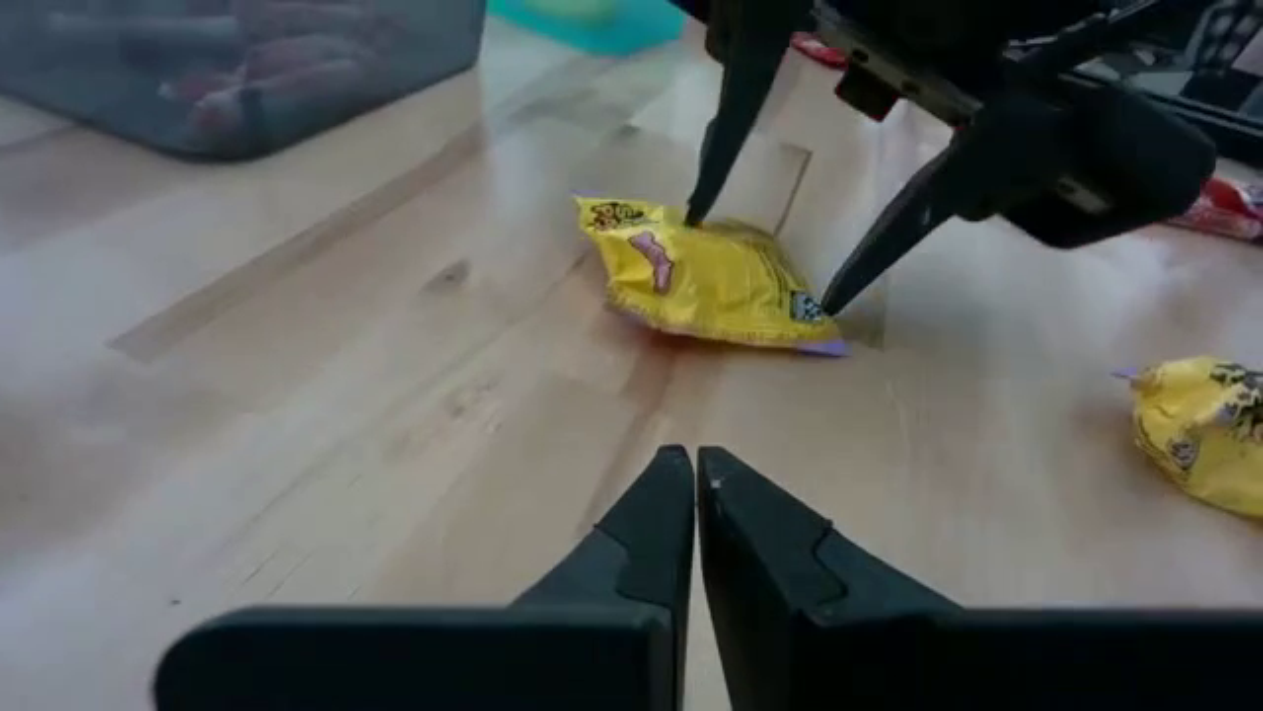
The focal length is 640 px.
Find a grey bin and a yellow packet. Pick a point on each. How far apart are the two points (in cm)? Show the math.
Grey bin: at (212, 79), depth ≈ 19.3 cm
Yellow packet: at (1198, 394), depth ≈ 17.7 cm
Difference in the image plane ≈ 30.2 cm
Depth difference = 19.3 - 17.7 = 1.6 cm
Distance = √(difference in the image plane² + depth difference²) = √(30.2² + 1.6²) = 30.2 cm
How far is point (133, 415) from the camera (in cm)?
13.0
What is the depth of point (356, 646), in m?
0.035
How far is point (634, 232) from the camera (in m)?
0.188
